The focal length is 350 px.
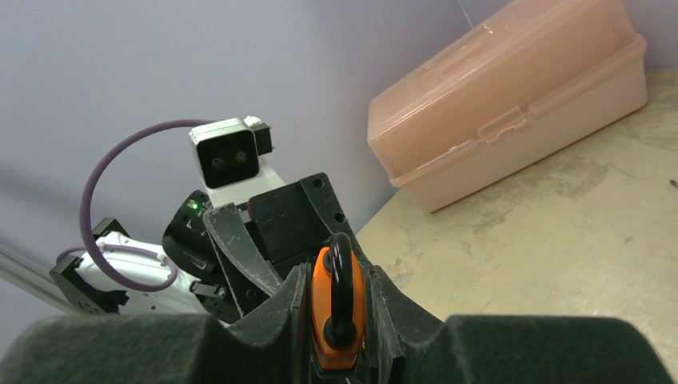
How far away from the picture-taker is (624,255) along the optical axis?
41.3 cm

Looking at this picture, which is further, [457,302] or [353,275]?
[457,302]

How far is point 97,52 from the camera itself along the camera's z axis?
0.593 m

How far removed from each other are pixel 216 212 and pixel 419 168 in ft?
1.467

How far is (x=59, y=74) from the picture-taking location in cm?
58.2

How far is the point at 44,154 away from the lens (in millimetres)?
601

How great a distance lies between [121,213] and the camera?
0.662m

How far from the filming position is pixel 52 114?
0.591 meters

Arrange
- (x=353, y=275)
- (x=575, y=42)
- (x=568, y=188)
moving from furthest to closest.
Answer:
1. (x=568, y=188)
2. (x=575, y=42)
3. (x=353, y=275)

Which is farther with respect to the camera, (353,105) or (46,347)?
(353,105)

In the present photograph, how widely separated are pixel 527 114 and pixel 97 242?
627 millimetres

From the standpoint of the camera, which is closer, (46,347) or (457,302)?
(46,347)

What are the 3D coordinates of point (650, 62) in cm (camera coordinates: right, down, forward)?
(52.0, -22.8, 58.5)

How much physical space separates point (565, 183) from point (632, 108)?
0.516 feet

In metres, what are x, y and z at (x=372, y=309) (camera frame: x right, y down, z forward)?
(0.007, 0.027, 0.085)

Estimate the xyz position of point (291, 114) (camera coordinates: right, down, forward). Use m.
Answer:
(-0.114, -0.176, 0.738)

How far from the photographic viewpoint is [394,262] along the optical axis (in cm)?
67.3

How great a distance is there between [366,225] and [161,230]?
1.446ft

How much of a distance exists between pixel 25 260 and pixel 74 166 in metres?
0.199

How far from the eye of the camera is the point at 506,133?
555 mm

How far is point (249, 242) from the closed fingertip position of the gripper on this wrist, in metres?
0.089

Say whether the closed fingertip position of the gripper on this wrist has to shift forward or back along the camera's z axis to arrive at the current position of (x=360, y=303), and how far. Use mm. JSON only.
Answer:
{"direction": "back", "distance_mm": 41}

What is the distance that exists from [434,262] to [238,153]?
17.69 inches

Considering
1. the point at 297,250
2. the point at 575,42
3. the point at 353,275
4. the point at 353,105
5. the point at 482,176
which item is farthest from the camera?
the point at 353,105

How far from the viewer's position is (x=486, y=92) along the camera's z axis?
21.15 inches

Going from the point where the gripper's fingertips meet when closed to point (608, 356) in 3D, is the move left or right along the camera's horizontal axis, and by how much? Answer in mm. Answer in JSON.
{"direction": "right", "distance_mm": 26}

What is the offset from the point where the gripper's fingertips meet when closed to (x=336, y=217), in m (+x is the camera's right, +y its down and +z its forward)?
(-0.004, -0.012, 0.093)
